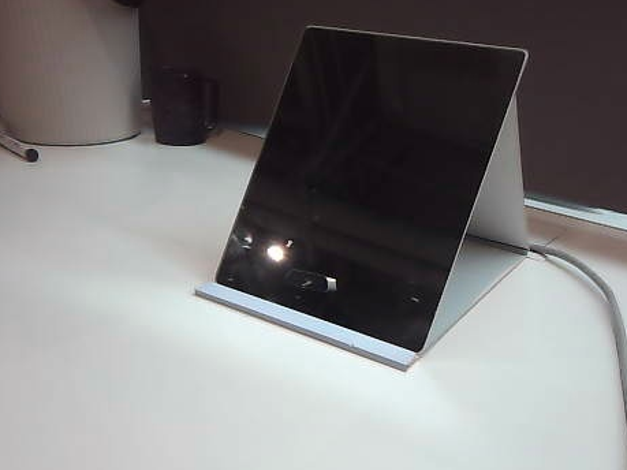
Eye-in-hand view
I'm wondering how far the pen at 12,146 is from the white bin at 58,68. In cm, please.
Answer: 11.5
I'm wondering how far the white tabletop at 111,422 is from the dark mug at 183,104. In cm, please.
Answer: 65.1
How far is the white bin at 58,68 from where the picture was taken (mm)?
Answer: 792
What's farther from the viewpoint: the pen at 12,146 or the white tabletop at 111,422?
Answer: pen
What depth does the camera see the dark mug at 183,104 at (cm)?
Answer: 88.2
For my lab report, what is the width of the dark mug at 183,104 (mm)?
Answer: 89
